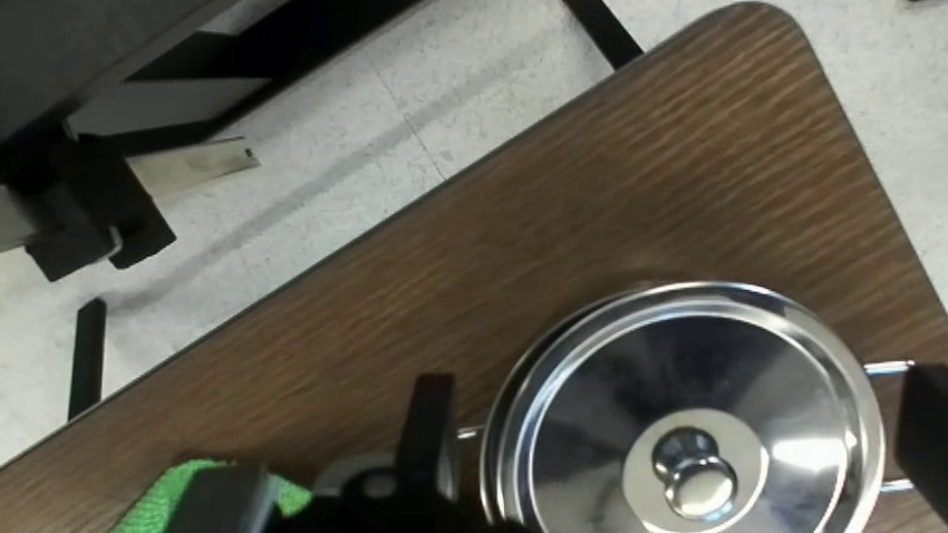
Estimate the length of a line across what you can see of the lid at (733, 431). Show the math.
Real size ≈ 10.5 cm
Edges: (481, 445), (882, 423)
Apparent size = √((882 - 481)² + (445 - 423)²) = 402 px
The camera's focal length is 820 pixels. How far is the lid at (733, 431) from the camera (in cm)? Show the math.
Depth = focal length · real size / apparent size = 820 · 10.5 / 402 = 21.4 cm
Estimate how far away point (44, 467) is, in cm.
25.1
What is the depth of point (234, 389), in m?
0.243
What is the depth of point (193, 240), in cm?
95.2
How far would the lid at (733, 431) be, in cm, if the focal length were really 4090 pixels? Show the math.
Depth = focal length · real size / apparent size = 4090 · 10.5 / 402 = 106.8 cm
